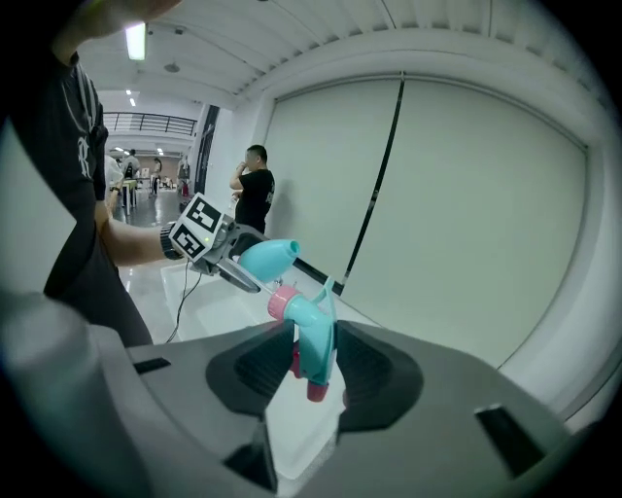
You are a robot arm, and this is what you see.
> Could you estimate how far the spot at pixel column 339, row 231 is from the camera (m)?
1.36 m
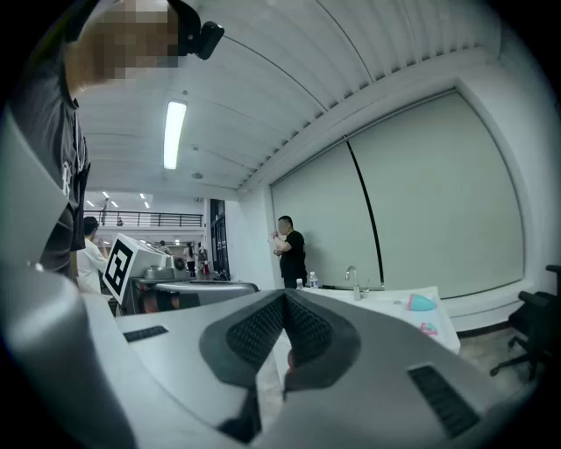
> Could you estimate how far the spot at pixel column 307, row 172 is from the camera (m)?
2.16 m
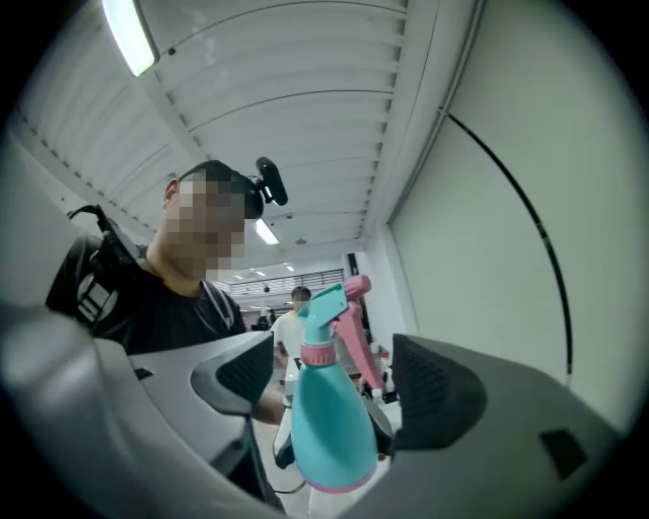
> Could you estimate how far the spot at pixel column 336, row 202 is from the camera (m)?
2.30 m
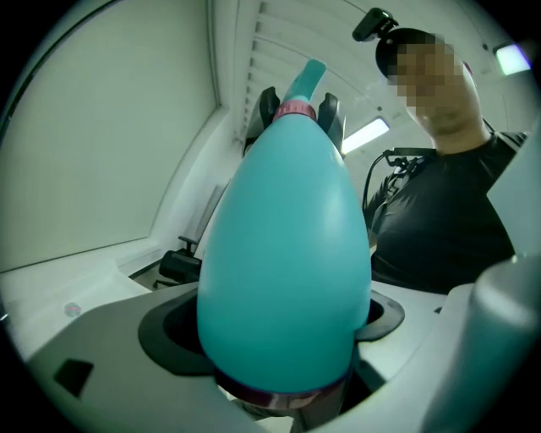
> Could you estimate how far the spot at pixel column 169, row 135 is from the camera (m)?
1.04 m
